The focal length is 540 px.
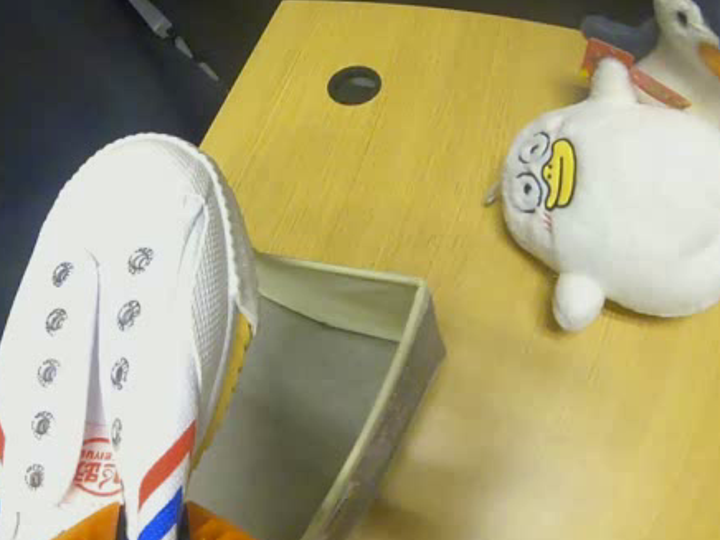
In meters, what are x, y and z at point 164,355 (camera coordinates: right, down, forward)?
(-0.047, 0.025, 0.126)

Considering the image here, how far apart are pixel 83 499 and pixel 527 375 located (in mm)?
342

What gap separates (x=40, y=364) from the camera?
0.135 metres

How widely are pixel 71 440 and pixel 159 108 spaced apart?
3.129ft

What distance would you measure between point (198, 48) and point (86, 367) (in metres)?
1.005

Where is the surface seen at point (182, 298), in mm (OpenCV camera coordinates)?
(-45, 8, 131)

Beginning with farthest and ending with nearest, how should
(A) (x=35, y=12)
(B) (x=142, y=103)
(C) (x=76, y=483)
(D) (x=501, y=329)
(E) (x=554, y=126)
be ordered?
(B) (x=142, y=103) → (A) (x=35, y=12) → (D) (x=501, y=329) → (E) (x=554, y=126) → (C) (x=76, y=483)

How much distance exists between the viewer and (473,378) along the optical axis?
1.324ft

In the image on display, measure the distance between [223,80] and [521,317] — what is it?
0.893 meters

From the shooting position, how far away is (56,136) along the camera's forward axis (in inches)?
30.28

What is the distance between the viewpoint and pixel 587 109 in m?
0.347

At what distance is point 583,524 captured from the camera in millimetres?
335

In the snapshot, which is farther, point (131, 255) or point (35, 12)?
point (35, 12)

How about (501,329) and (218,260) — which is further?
(501,329)

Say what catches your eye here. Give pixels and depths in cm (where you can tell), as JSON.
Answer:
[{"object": "white canvas shoe", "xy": [106, 341], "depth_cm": 13.3}, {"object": "penguin plush", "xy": [707, 35]}, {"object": "white plush toy", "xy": [634, 207]}, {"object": "grey storage box", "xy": [360, 408]}, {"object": "wooden table", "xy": [568, 507], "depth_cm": 34.4}]

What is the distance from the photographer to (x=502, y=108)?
1.639 ft

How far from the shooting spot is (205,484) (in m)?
0.403

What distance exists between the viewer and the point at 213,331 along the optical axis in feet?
0.440
